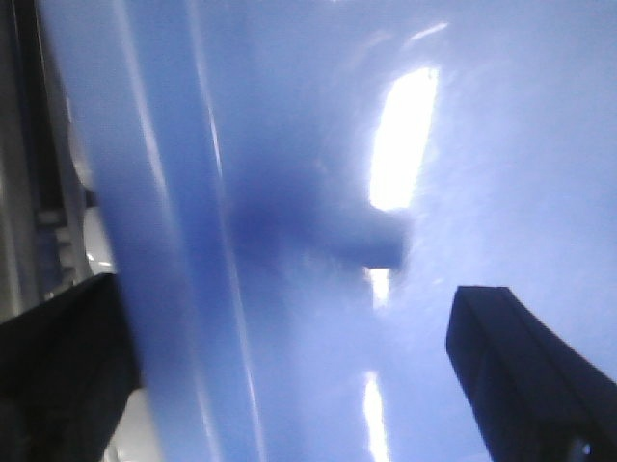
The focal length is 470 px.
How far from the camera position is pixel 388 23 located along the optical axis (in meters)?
0.125

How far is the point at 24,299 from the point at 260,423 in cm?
11.9

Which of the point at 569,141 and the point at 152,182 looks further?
the point at 569,141

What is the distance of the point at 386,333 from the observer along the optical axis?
0.155 metres

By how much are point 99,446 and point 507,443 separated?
0.073 metres

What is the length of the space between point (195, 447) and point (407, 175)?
0.305ft

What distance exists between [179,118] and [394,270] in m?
0.079

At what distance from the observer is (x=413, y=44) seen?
0.128 meters

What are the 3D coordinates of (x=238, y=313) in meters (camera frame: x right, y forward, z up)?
(-0.018, 0.147, -0.032)

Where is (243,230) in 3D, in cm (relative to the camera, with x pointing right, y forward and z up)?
(-1.6, 13.9, -0.6)

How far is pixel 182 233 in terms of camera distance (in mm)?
114

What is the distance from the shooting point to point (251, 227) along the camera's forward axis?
0.139m

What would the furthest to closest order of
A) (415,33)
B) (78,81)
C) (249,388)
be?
(249,388)
(415,33)
(78,81)

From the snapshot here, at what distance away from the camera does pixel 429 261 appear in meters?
0.148

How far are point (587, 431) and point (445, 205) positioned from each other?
8.2cm

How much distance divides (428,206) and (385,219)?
0.54 inches

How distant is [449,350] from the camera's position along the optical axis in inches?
4.47

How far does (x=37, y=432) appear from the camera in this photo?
7.2cm

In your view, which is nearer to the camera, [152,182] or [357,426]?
[152,182]

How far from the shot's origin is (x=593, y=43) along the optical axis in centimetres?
12.8

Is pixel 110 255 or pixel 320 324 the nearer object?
pixel 110 255

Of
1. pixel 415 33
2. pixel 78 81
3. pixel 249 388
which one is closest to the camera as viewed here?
pixel 78 81

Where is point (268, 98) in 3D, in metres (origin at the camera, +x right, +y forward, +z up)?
(-0.008, 0.128, 0.030)
